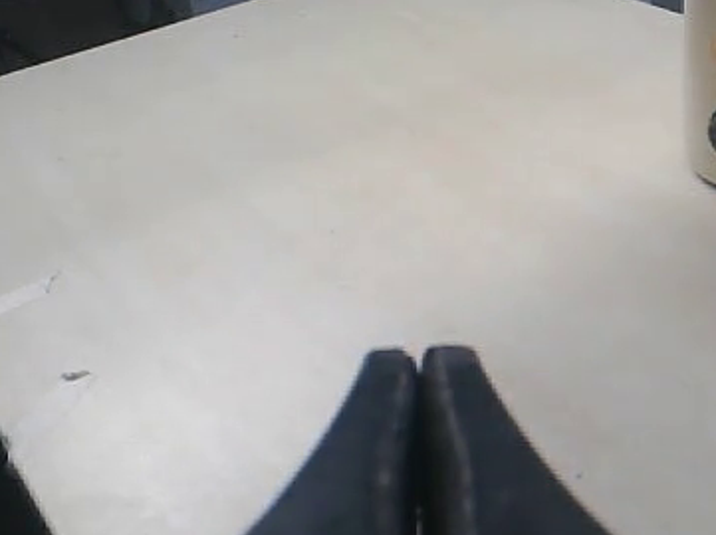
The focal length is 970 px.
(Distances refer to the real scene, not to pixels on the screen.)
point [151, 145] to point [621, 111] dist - 0.383 m
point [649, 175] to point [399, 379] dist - 0.616 m
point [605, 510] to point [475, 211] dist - 0.263 m
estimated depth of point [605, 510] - 0.458 m
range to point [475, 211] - 0.672 m
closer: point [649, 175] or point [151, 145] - Point [649, 175]
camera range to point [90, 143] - 0.823 m
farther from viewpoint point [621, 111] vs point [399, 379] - Point [621, 111]
